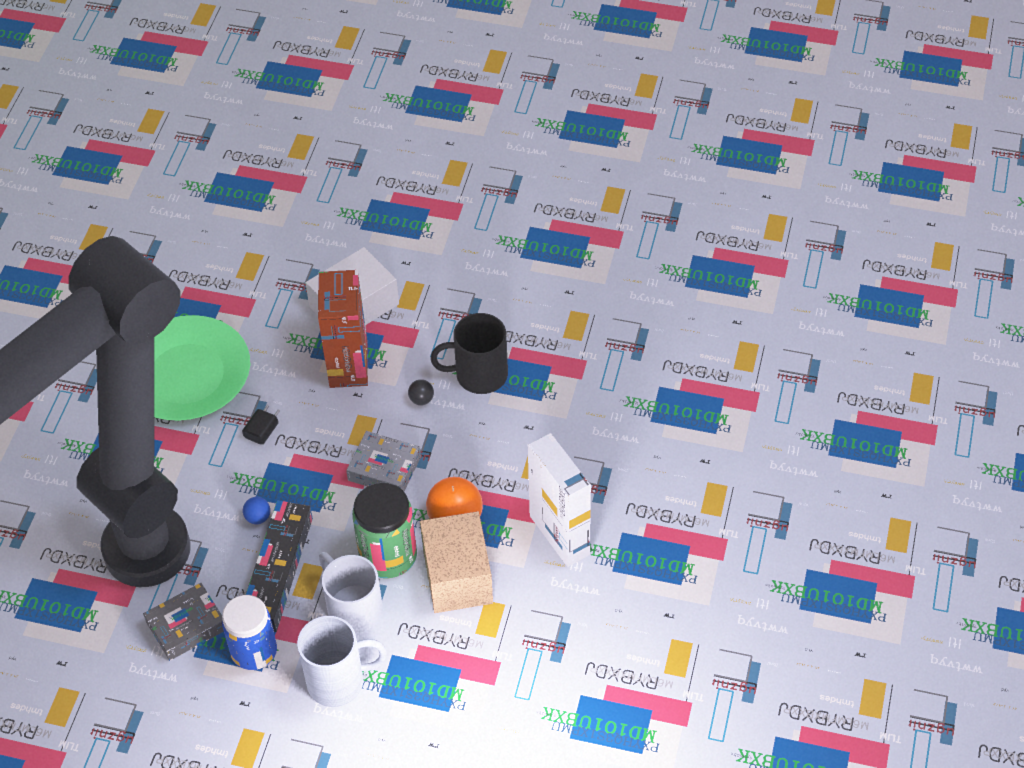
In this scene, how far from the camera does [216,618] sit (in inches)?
106.41

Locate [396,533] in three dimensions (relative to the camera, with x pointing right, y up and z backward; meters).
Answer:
(-0.157, -0.204, -2.677)

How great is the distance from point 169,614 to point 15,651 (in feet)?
0.72

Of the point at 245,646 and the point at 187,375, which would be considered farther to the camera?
the point at 187,375

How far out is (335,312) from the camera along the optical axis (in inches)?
111.59

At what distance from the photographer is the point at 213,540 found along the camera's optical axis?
2810mm

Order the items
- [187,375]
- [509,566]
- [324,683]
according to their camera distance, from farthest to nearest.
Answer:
[187,375], [509,566], [324,683]

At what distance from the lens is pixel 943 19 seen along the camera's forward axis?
11.181 ft

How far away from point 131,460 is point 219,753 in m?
0.41

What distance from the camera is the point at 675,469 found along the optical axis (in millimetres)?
2864

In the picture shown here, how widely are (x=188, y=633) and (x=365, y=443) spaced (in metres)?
0.39

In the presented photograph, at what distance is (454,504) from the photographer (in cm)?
275.4

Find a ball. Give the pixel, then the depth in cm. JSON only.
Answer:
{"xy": [421, 392], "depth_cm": 291.4}

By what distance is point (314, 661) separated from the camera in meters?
2.67

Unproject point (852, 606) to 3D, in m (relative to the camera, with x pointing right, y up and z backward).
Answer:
(0.472, -0.308, -2.722)

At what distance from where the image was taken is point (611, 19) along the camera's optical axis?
3.43 m

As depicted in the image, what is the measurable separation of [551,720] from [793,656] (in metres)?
0.34

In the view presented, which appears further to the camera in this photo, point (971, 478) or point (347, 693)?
point (971, 478)

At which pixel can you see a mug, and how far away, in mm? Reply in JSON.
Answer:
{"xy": [334, 660], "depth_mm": 2686}
